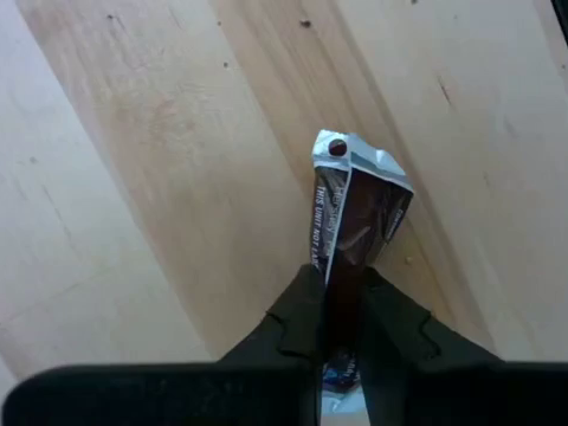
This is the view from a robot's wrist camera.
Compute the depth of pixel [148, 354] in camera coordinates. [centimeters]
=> approx. 10.3 centimeters
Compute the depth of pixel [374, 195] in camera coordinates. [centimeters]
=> approx. 9.3 centimeters
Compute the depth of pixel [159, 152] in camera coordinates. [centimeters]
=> approx. 10.1 centimeters
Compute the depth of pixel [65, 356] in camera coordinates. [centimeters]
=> approx. 10.1 centimeters
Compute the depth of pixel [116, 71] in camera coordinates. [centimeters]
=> approx. 9.9 centimeters
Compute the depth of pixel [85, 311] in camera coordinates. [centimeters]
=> approx. 10.1 centimeters
